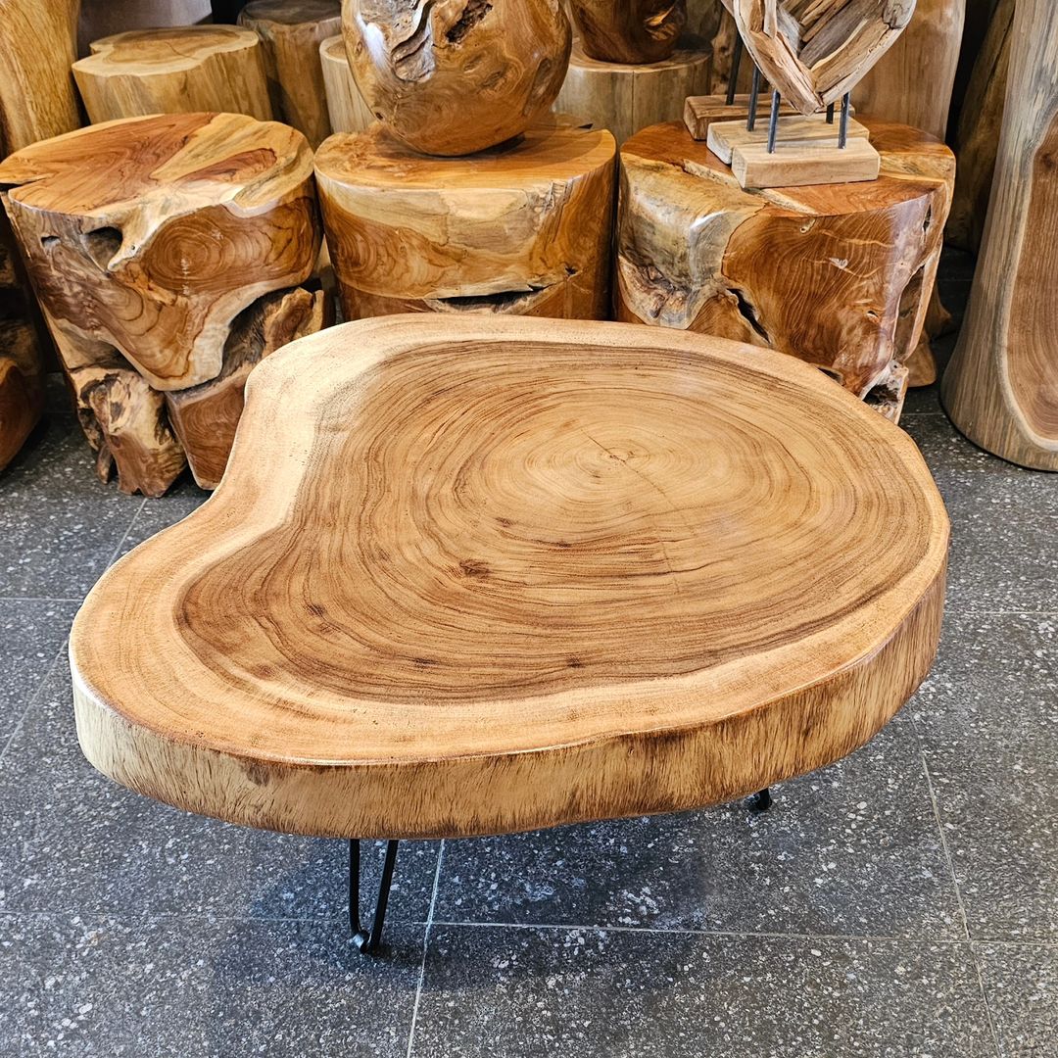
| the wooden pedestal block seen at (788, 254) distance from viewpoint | 1.93 metres |
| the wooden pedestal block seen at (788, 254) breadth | 0.37 metres |
